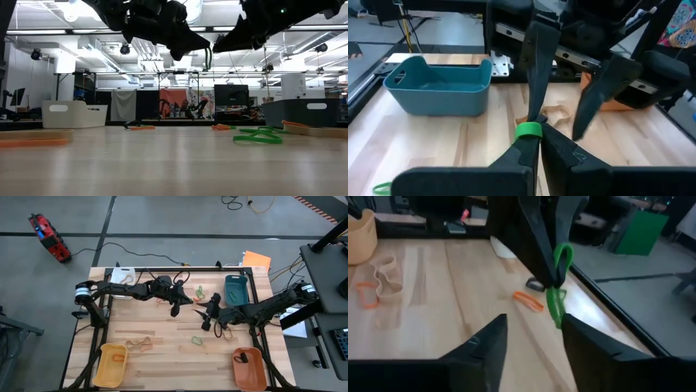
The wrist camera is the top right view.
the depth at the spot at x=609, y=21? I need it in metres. 0.151 metres
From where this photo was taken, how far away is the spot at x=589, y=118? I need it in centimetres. 13.5 centimetres
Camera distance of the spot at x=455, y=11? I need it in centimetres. 72.2 centimetres
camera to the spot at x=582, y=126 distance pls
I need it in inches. 5.2 inches
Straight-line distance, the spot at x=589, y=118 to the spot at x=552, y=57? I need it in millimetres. 58 millimetres
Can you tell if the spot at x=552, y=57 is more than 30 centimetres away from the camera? No
